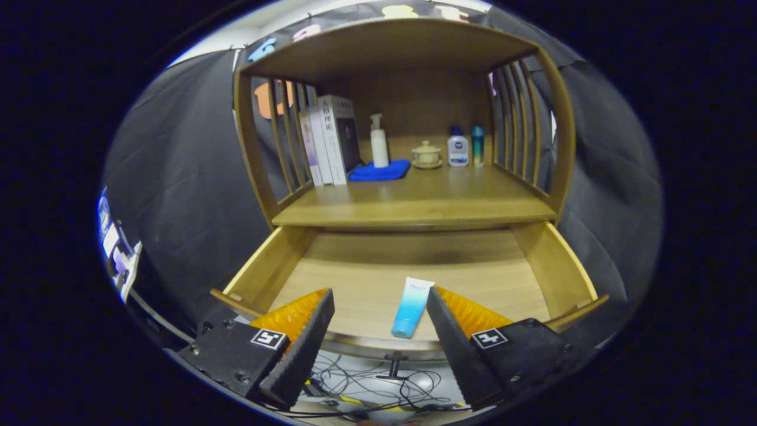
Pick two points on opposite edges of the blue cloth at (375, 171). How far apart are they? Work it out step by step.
True size ≈ 14.8 cm
Opposite edges: (351, 174), (408, 168)
Apparent size = √((408 − 351)² + (174 − 168)²) = 57 px
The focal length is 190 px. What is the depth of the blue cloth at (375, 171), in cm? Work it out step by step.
Depth = focal length × true size ÷ apparent size = 190 × 14.8 ÷ 57 = 49.3 cm
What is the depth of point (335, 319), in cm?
24.7
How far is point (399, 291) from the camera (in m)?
0.289
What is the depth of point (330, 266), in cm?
36.0
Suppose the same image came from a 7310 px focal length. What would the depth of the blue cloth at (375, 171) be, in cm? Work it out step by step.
Depth = focal length × true size ÷ apparent size = 7310 × 14.8 ÷ 57 = 1898.0 cm
